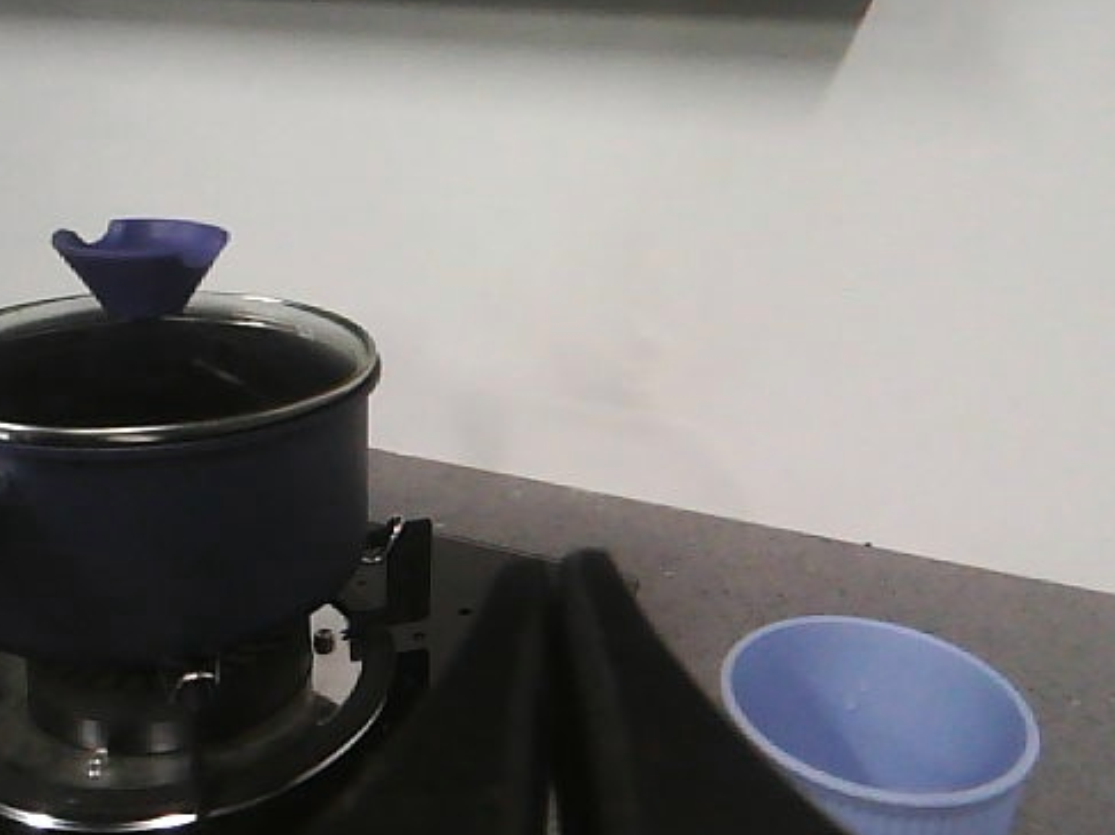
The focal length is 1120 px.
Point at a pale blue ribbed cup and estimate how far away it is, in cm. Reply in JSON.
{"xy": [903, 735], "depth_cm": 33.9}
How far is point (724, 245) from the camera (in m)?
0.612
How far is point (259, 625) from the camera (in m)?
0.389
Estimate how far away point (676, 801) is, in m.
0.071
